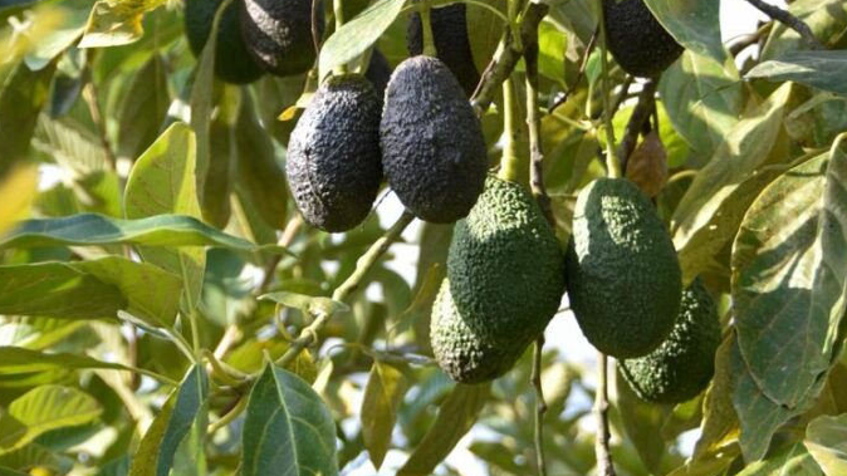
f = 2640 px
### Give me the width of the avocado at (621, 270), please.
The real width of the avocado at (621, 270) is roughly 0.06m.

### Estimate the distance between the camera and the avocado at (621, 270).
Seen from the camera, the avocado at (621, 270) lies at a depth of 1.40m.

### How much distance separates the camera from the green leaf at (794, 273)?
The depth of the green leaf at (794, 273) is 1.47m.

